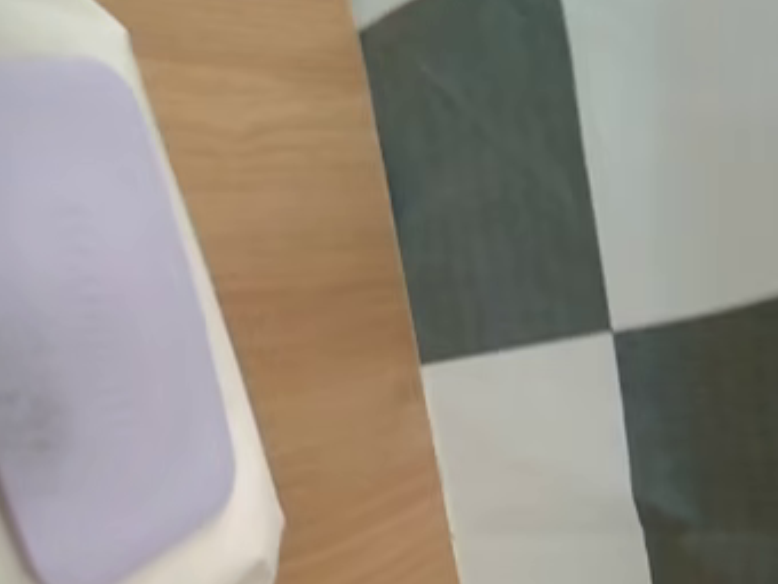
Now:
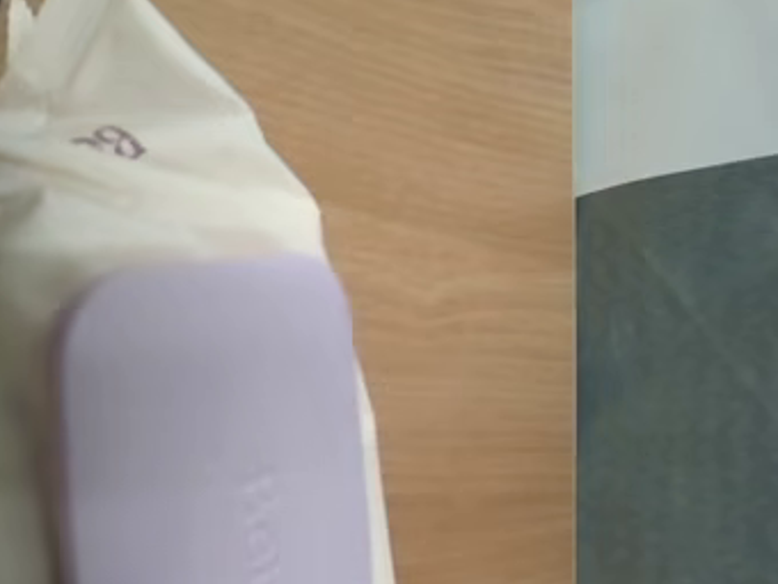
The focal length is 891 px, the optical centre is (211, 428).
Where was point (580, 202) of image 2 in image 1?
[362, 35]
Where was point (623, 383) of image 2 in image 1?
[423, 178]
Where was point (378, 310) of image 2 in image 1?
[197, 140]
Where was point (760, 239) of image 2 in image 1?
[501, 32]
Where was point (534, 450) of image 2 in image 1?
[359, 245]
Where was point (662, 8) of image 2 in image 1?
out of view
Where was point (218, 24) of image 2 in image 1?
out of view
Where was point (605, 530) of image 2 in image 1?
[432, 302]
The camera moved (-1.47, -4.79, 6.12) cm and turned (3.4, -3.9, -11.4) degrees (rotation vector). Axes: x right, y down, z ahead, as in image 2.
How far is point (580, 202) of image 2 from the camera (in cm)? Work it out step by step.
Same point in image 1: (362, 35)
Lens distortion: small
With the camera's turn undone = (362, 35) rotated by (-3.4, 3.9, 11.4) degrees = (490, 133)
Shift in x = 490 − 580 = -90 px
Pixels from centre = 490 − 211 = 279 px
Depth = (focal length × move right − pixels from centre × move ahead) ÷ shift = (891 × (-1.47) − 279 × 6.12) ÷ (-90) = (-1309.77 − 1707.48) ÷ (-90) = -3017.25 ÷ (-90) = 33.5 cm
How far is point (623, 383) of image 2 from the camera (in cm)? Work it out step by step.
Same point in image 1: (423, 178)
Lens distortion: small
With the camera's turn undone = (423, 178) rotated by (-3.4, 3.9, 11.4) degrees = (525, 282)
Shift in y = 282 − 383 = -101 px
Pixels from centre = 282 − 428 = -146 px
Depth = (focal length × move down − pixels from centre × move ahead) ÷ shift = (891 × (-4.79) − (-146) × 6.12) ÷ (-101) = (-4267.89 − (-893.52)) ÷ (-101) = -3374.37 ÷ (-101) = 33.4 cm
